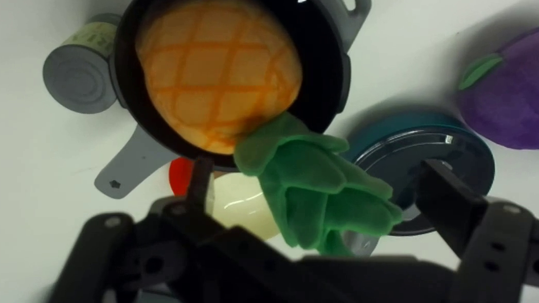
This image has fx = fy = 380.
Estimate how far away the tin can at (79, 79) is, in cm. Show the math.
Actual span ≈ 5.1 cm
Endpoints: (78, 112), (82, 27)
Span in pixels = sqrt((82 - 78)^2 + (112 - 27)^2) = 85 px
Depth = focal length * actual span / span in pixels = 380 * 5.1 / 85 = 22.8 cm
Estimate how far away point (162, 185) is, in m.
0.336
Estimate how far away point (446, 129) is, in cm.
26.0
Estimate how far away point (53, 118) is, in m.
0.302
